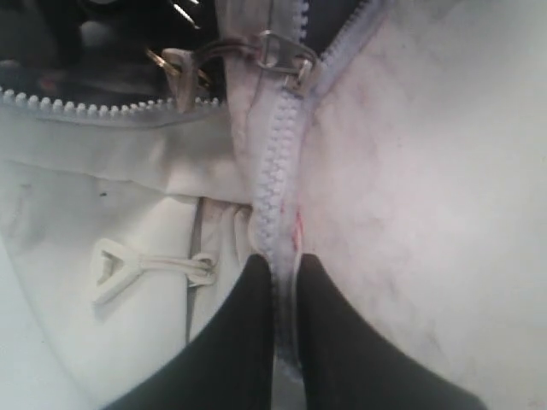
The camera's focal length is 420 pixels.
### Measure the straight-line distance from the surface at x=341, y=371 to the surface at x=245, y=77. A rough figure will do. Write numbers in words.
nine centimetres

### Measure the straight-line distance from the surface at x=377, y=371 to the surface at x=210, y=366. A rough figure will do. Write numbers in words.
three centimetres

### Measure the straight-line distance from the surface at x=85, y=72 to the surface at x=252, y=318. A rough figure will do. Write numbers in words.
twelve centimetres

